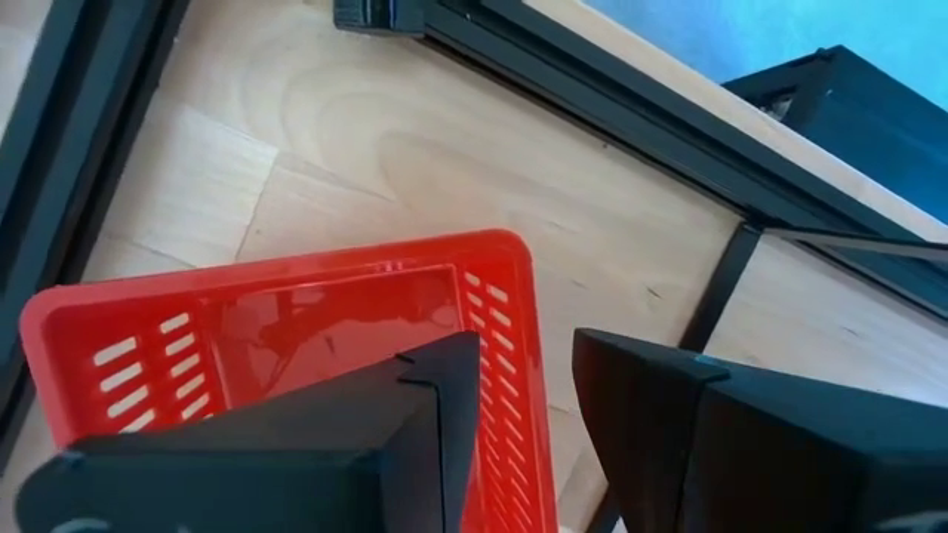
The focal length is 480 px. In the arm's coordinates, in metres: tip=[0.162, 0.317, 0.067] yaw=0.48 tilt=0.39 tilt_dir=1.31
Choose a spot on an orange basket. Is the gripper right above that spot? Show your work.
Orange basket: pixel (166, 348)
Going straight down, the gripper lands at: (462, 316)
Gap right in the picture: about -0.092 m
Gap up in the picture: about -0.006 m
Picture right, in the arm's axes = (cos(yaw), sin(yaw)) = (cos(0.48), sin(0.48)) = (0.887, 0.462)
Picture up, in the arm's axes = (-sin(yaw), cos(yaw)) = (-0.462, 0.887)
Move = gap right * picture right + gap up * picture up = -0.092 * (0.887, 0.462) + (-0.006) * (-0.462, 0.887) = (-0.079, -0.048) m
Goal = tip + move = (0.162, 0.317) + (-0.079, -0.048) = (0.083, 0.269) m
Length of the move = sqrt((-0.079)^2 + (-0.048)^2) = 0.092 m
Lined up (within 0.02 m)? 0.092 >= 0.02, so no
